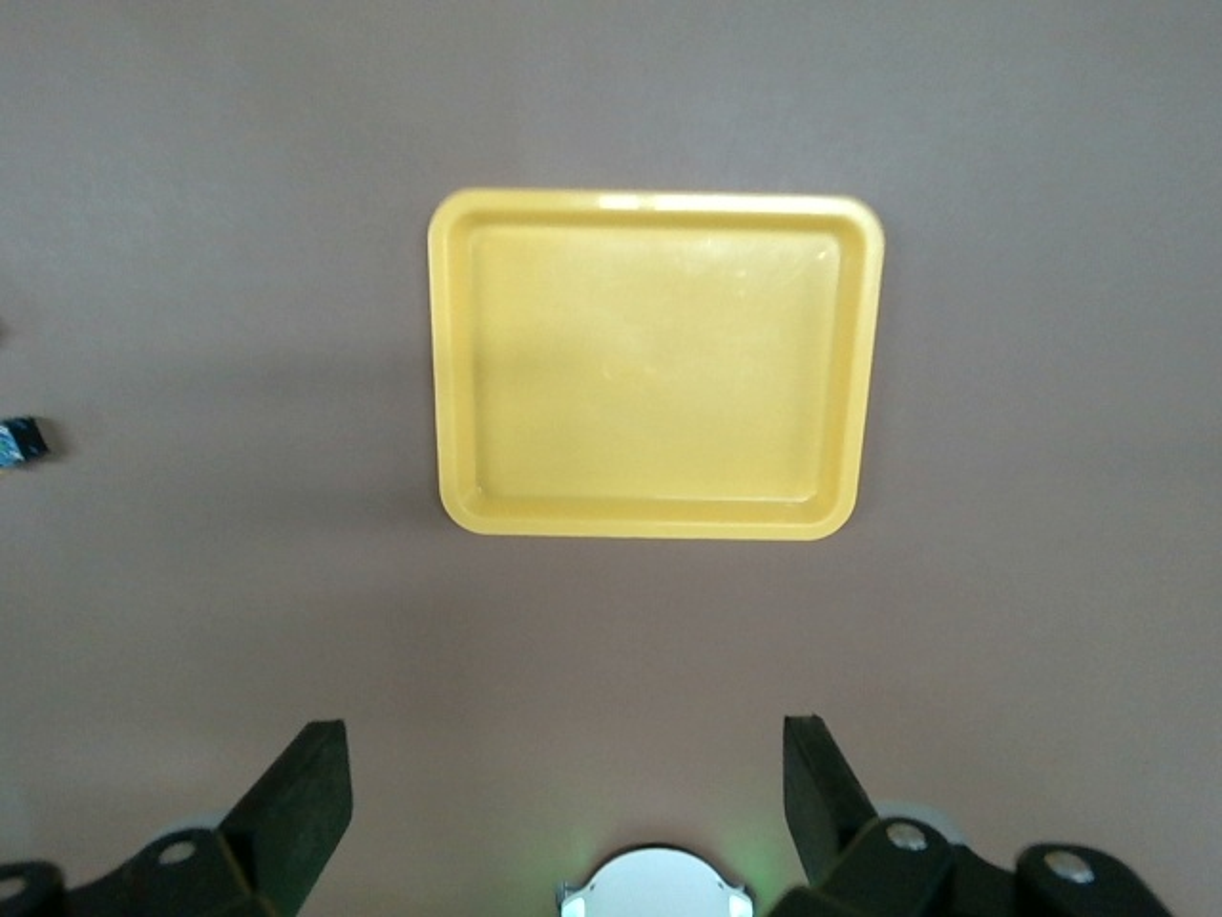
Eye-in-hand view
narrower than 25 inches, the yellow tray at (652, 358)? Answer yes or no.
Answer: yes
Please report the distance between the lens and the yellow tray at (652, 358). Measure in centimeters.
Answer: 58.9 centimeters
